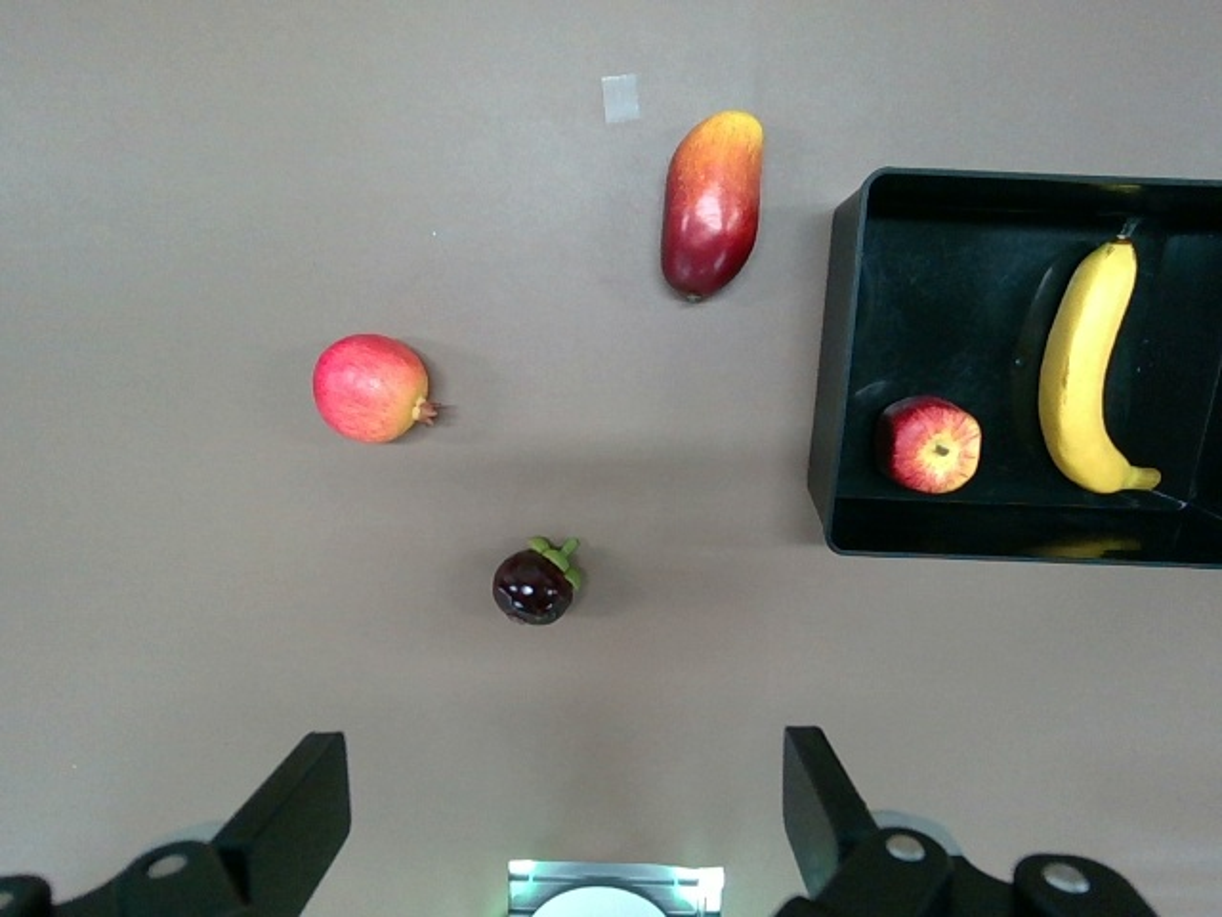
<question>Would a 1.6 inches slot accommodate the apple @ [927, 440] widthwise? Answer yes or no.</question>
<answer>No.</answer>
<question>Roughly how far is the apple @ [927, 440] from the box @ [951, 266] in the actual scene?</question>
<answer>About 5.3 inches.</answer>
